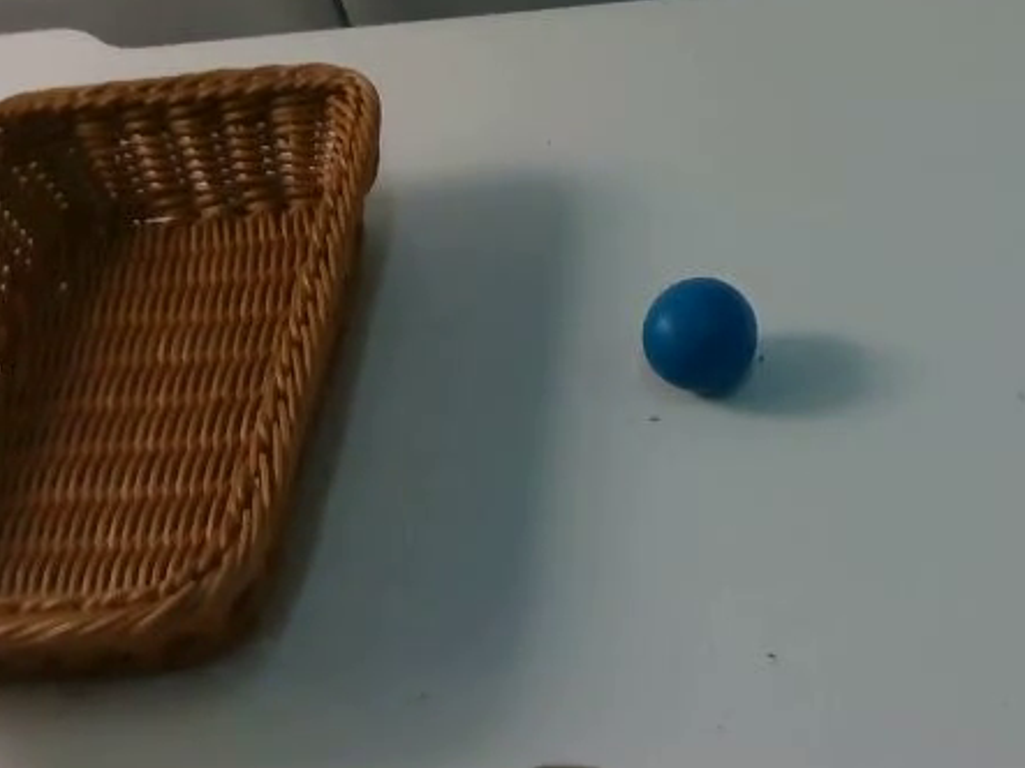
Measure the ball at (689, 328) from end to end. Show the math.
Actual span ≈ 4.4 cm
Endpoints: (649, 308), (754, 361)
Span in pixels = √((754 − 649)² + (361 − 308)²) = 118 px
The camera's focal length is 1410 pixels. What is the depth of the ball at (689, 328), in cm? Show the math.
Depth = focal length × actual span / span in pixels = 1410 × 4.4 / 118 = 52.6 cm
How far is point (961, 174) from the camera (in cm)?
60.4
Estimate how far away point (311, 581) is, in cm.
51.0
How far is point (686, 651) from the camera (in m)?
0.464
